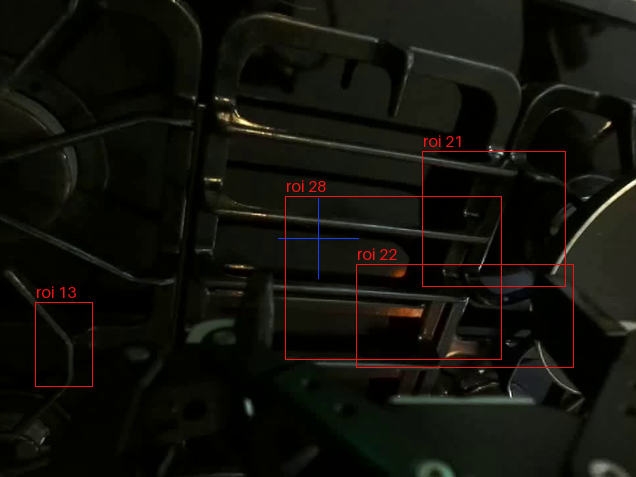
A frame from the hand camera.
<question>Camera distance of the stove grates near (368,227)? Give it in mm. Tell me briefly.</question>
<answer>Looks like 329 millimetres.</answer>
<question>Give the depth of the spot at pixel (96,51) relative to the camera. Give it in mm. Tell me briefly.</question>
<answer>About 282 millimetres.</answer>
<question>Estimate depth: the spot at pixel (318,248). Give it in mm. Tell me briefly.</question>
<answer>368 millimetres from the camera.</answer>
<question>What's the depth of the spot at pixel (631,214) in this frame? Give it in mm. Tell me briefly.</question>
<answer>Its depth is about 363 millimetres.</answer>
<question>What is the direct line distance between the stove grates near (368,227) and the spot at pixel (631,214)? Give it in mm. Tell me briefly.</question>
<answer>~201 millimetres</answer>
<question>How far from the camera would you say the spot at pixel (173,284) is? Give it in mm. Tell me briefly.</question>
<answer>Maybe 320 millimetres.</answer>
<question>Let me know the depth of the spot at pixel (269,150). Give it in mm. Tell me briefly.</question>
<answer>The depth is 324 millimetres.</answer>
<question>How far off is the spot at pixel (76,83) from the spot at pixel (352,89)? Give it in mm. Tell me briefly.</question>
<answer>Roughly 171 millimetres in a straight line.</answer>
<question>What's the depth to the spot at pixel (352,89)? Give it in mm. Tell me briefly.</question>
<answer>I'd say 325 millimetres.</answer>
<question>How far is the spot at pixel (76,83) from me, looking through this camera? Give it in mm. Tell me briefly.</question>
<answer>Roughly 287 millimetres from the viewpoint.</answer>
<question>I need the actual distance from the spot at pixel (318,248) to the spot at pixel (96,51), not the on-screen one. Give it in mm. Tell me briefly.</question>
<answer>I'd say 195 millimetres.</answer>
